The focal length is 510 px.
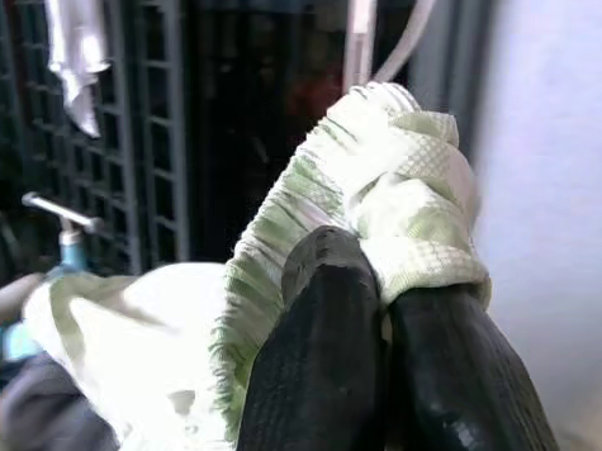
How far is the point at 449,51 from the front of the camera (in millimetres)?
652

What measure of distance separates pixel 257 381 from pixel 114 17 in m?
1.04

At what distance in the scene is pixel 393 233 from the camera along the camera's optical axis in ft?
0.26

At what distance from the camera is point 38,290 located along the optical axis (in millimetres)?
303

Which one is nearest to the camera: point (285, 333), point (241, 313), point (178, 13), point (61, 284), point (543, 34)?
point (285, 333)

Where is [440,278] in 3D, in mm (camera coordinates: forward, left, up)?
(68, -19, -7)

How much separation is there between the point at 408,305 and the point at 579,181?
64.9 cm

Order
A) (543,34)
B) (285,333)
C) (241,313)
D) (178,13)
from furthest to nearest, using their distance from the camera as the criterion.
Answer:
(178,13)
(543,34)
(241,313)
(285,333)

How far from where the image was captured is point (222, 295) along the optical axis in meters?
0.10

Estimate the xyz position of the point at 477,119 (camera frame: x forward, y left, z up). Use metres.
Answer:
(0.681, -0.240, 0.144)

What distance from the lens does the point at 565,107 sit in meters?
0.61

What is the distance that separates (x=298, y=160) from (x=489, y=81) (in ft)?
2.02

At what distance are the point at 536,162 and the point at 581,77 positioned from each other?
118mm

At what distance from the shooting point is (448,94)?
677mm

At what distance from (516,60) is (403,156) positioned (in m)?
0.62

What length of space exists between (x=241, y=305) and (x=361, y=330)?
0.04 meters

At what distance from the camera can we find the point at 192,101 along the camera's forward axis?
96.3cm

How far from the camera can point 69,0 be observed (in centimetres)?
96.8

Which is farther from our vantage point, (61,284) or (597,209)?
(597,209)

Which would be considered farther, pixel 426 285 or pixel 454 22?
pixel 454 22

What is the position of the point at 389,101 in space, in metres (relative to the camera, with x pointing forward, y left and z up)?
(0.113, -0.020, 0.028)

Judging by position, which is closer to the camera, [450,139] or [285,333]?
[285,333]

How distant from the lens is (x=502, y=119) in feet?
2.22
